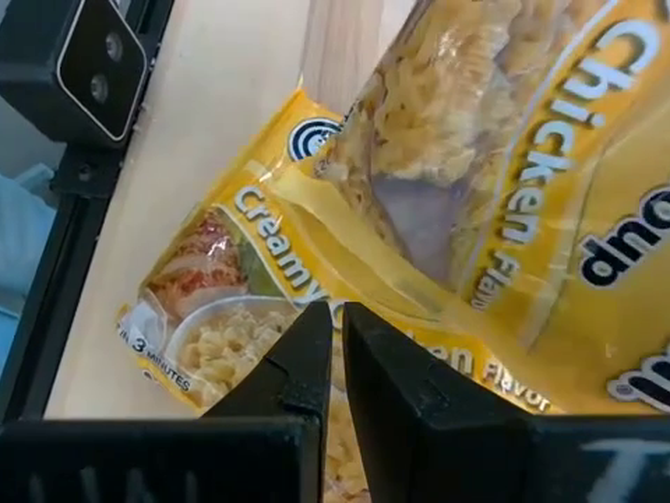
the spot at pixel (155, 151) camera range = 179 mm
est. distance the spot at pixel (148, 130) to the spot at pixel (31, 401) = 110 mm
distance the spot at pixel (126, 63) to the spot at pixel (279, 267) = 103 mm
